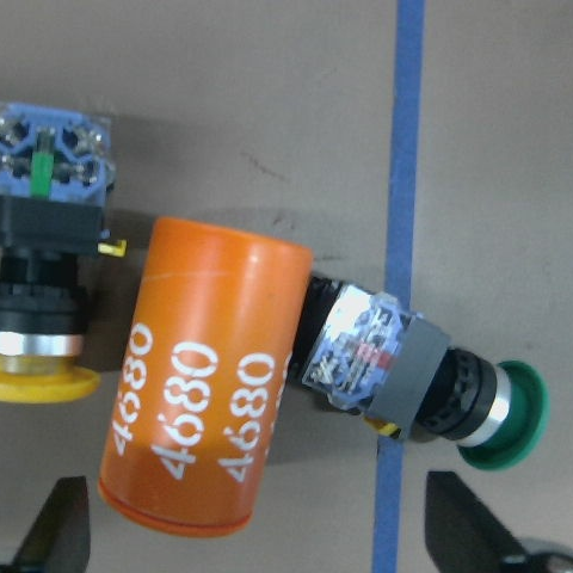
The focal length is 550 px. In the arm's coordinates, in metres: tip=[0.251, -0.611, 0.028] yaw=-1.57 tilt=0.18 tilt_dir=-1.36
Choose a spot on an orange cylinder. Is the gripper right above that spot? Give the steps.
Orange cylinder: pixel (221, 297)
Where the gripper would land: (252, 487)
Error right in the picture: about -0.011 m
Error up in the picture: about 0.057 m
Picture right, in the arm's axes = (cos(yaw), sin(yaw)) = (cos(-1.57), sin(-1.57)) = (0.001, -1.000)
Picture up, in the arm's axes = (-sin(yaw), cos(yaw)) = (1.000, 0.001)
Move = error right * picture right + error up * picture up = -0.011 * (0.001, -1.000) + 0.057 * (1.000, 0.001) = (0.057, 0.011) m
Goal = tip + move = (0.251, -0.611) + (0.057, 0.011) = (0.308, -0.600) m
Length of the move = sqrt(0.057^2 + 0.011^2) = 0.058 m
Lined up (within 0.02 m)? 0.058 >= 0.02, so no
